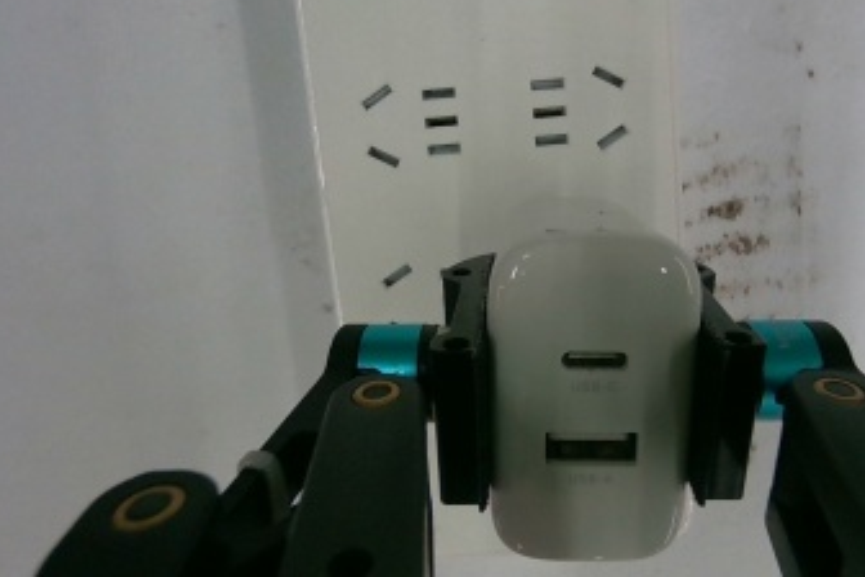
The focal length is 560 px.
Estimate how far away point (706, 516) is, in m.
0.176
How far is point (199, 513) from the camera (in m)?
0.053
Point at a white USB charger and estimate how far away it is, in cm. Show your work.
Location: (588, 410)
Edge pixels: (495, 395), (688, 395)
Apparent size = 688 − 495 = 193 px
Real size ≈ 2.9 cm
Distance from the camera = focal length × real size / apparent size = 560 × 2.9 / 193 = 8.4 cm
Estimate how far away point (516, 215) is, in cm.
13.4
